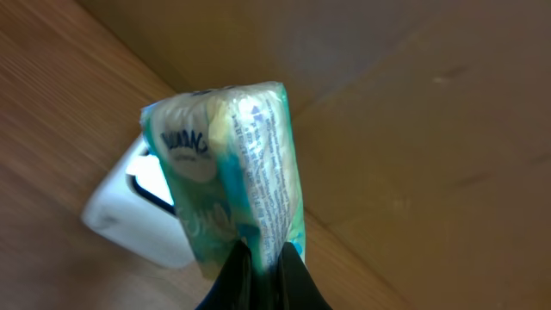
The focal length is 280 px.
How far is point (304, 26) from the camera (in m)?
0.234
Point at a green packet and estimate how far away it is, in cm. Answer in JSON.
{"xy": [219, 134], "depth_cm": 7.1}
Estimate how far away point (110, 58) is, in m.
0.305
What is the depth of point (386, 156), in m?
0.280
